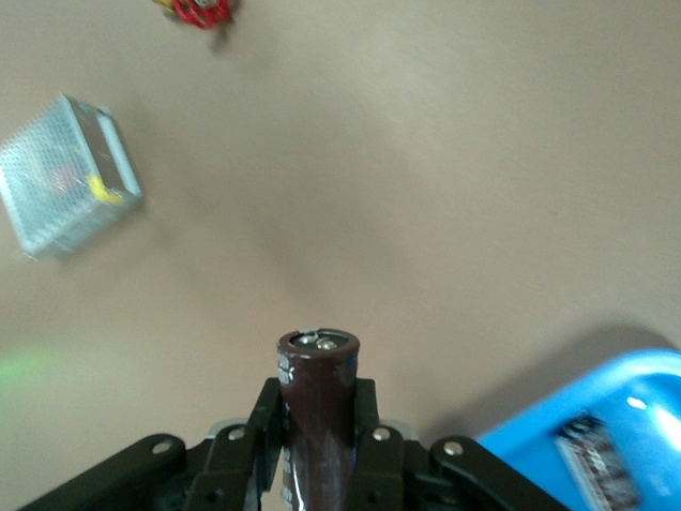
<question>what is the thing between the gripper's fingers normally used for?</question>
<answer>it looks like a capacitor, which is used to store electrical charge in a circuit.</answer>
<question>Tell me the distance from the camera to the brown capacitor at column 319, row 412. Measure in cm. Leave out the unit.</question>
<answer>13.8</answer>
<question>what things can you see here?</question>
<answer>there's a brown capacitor held in a black gripper, a blue tray with another part in it, a metal box with a perforated side, and a bit of something red and yellow at the top edge.</answer>
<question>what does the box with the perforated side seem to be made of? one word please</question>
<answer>metal</answer>
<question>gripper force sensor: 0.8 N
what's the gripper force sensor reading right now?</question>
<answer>the gripper force sensor reads 0.8 N.</answer>
